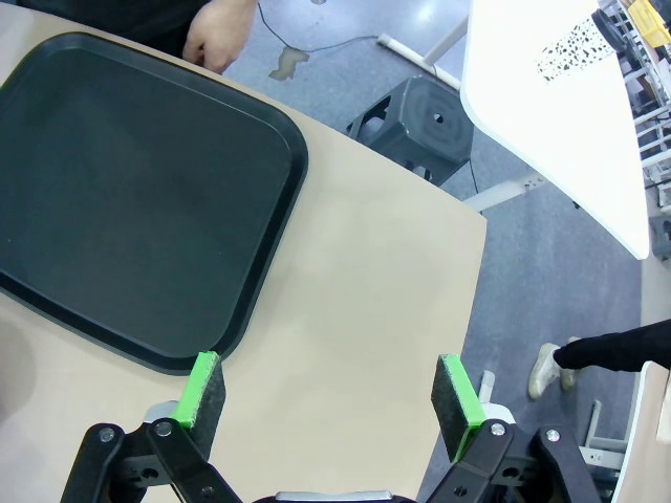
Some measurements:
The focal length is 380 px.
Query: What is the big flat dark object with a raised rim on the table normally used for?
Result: Carrying or holding items
Query: How far would I have to move to get from the surface at (109,480) to the black tray at pixel (126,190) in a straight line?
Result: 11.3 inches.
Query: Depth-wise, which is further back, the surface at (356,27) or the surface at (63,289)?
Result: The surface at (356,27).
Query: Quick one: the surface at (45,291) or the surface at (109,480), which is farther out from the camera?
Result: The surface at (45,291).
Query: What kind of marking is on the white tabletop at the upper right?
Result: A patch of black speckles
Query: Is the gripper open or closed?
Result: Open
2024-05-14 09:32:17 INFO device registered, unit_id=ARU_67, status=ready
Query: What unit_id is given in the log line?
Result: ARU_67
Query: Tell me how far into the scene the black tray at pixel (126,190) sits, measured from the camera.
Result: 11.8 inches.
